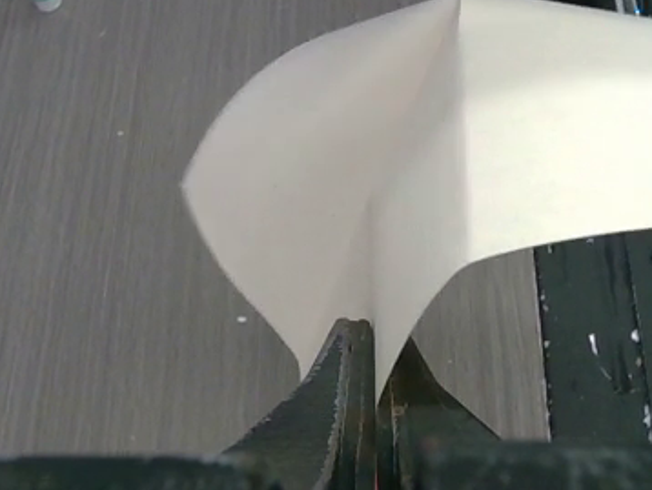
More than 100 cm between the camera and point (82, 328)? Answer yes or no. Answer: no
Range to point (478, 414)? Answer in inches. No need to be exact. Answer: Roughly 17 in.
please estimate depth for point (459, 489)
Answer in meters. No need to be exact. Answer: Its depth is about 0.03 m.
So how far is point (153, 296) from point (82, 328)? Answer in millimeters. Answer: Approximately 48 mm.
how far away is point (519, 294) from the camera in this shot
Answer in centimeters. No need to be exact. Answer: It's roughly 45 cm from the lens.
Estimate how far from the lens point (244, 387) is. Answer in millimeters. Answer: I'd estimate 444 mm.
